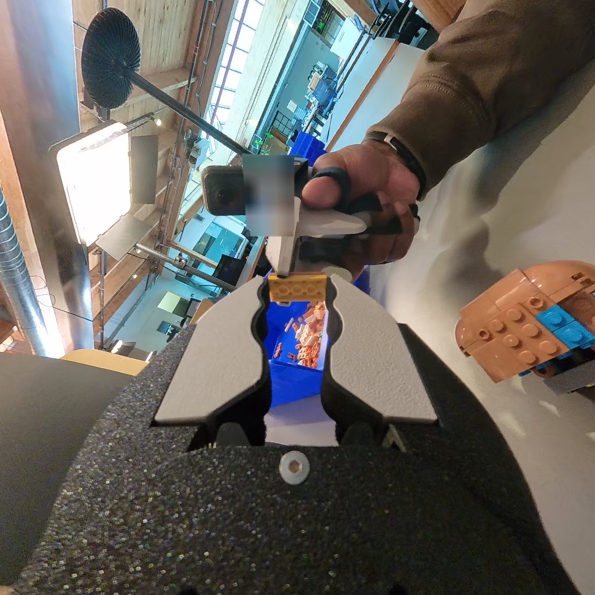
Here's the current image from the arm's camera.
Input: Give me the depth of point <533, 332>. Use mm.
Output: 101 mm
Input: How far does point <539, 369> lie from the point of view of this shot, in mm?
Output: 122 mm
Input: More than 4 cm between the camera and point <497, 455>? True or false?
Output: True
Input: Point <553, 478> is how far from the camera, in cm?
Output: 12.0 cm
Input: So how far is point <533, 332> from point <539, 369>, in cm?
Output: 3.7 cm
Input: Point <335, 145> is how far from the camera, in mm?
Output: 1510 mm
